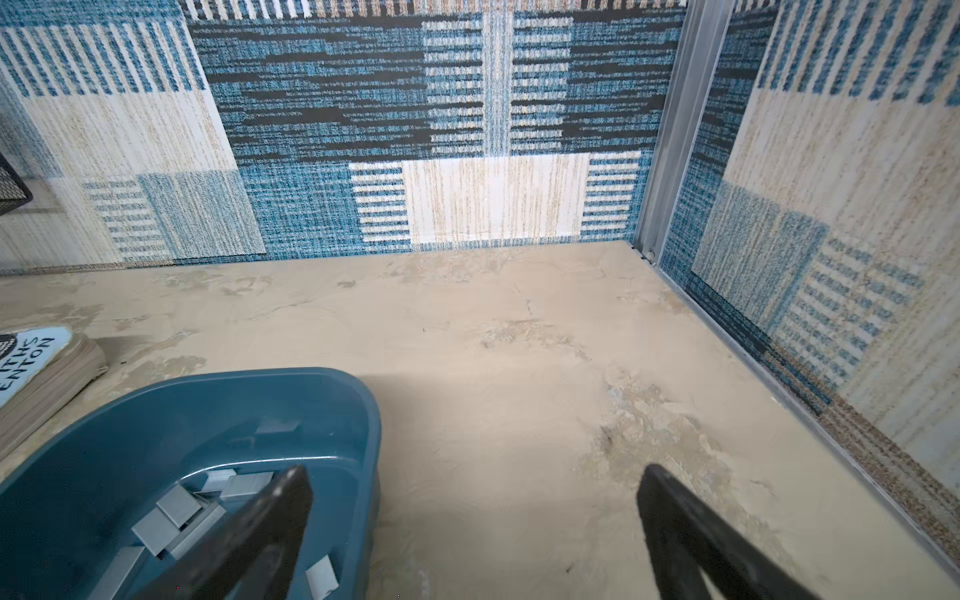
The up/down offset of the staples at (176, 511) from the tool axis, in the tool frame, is ten centimetres down.
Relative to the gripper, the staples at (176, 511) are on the left.
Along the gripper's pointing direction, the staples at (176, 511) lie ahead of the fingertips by six centimetres.
